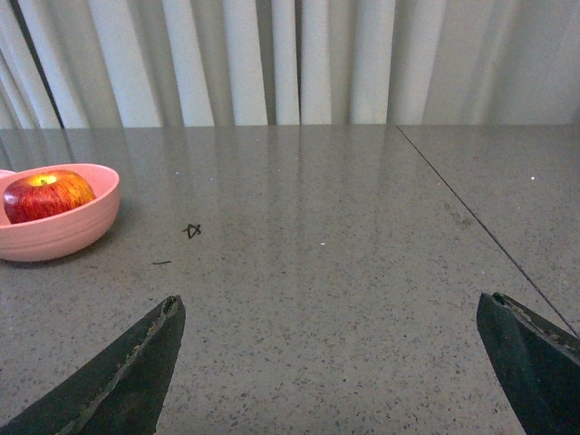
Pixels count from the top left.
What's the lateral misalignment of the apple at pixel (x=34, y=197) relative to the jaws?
left 243 mm

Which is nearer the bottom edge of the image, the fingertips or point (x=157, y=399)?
point (x=157, y=399)

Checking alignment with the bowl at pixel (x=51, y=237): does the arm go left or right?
left

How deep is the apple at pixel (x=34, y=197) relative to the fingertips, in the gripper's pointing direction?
roughly 218 mm

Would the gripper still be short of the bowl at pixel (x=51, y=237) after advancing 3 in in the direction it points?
yes

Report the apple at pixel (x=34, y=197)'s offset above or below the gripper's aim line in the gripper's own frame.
down 75 mm

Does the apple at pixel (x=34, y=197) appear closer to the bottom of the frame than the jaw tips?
no

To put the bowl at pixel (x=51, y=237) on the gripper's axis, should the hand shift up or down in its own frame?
down

